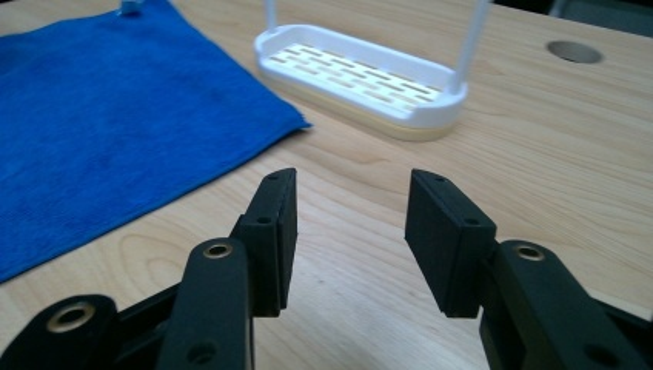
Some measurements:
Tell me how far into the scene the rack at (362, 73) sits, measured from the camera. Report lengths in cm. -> 25.7 cm or so.
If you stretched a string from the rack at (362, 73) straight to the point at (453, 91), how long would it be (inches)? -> I'd say 2.9 in.
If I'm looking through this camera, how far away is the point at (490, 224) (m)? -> 0.074 m or so.
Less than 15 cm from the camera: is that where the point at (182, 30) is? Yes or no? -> no
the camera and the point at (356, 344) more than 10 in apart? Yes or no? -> no
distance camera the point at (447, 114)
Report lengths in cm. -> Approximately 21.0 cm.
